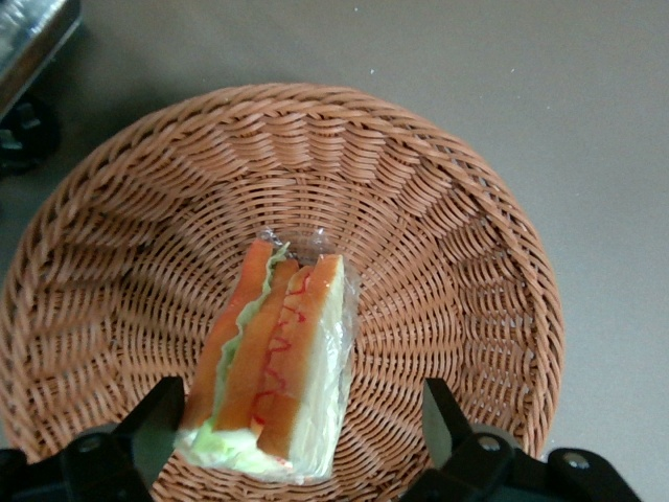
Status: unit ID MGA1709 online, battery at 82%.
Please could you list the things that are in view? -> In view are a woven basket, a plastic-wrapped sandwich, two black gripper fingers, a grey surface, and part of a shiny object with something dark beside it in the corner.
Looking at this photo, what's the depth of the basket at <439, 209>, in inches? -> 8.9
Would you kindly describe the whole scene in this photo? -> A round, brown woven basket sits on a plain grey surface, with a sandwich in clear plastic wrap inside it. Two black gripper fingers reach in from the bottom of the view. Part of a shiny, metallic-looking object and something dark can be seen in the top left corner.
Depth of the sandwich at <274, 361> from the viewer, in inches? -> 6.0
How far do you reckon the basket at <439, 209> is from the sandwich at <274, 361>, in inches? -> 5.0
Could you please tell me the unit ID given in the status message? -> The unit ID is MGA1709.
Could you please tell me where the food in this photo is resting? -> Inside the woven basket
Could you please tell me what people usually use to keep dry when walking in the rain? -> An umbrella or a raincoat
